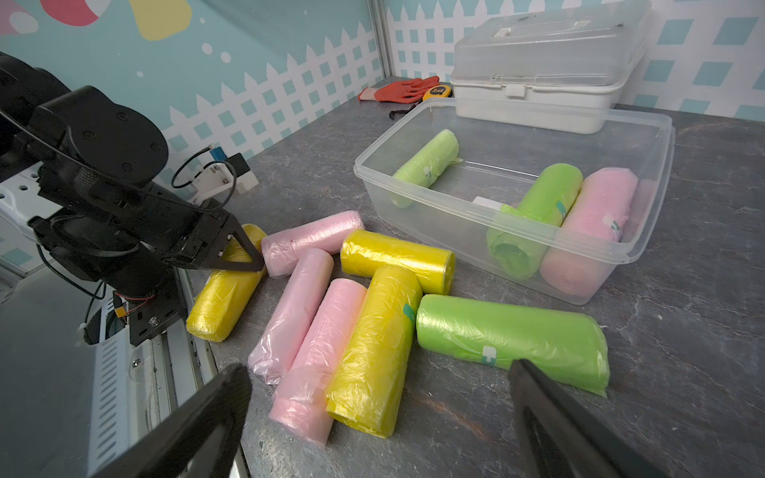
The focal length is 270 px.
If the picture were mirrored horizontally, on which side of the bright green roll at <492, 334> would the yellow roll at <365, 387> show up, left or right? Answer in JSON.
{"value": "right"}
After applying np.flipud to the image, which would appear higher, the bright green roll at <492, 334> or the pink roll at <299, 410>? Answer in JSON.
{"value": "the pink roll"}
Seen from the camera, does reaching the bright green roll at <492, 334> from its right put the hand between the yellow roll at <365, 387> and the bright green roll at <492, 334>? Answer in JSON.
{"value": "no"}
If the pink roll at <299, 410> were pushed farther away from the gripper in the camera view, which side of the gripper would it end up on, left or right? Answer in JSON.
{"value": "left"}
